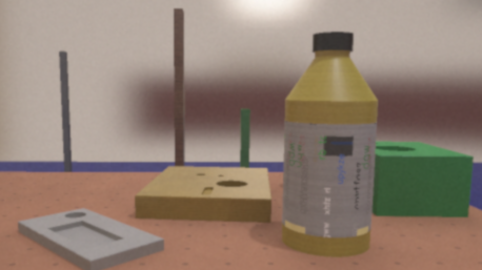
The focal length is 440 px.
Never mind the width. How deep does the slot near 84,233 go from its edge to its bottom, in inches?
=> 0.2 in
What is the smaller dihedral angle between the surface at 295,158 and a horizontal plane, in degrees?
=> 90 degrees
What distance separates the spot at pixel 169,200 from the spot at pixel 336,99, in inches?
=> 7.2 in
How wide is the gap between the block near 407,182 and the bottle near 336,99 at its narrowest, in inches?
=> 2.5 in
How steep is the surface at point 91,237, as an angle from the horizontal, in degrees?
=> 0 degrees
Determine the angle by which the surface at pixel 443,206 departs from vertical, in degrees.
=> 0 degrees
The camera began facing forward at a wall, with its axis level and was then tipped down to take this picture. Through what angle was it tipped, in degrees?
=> 6 degrees
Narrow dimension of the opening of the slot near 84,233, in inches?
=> 1.2 in
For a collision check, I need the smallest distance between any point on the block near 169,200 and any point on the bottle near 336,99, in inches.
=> 1.1 in
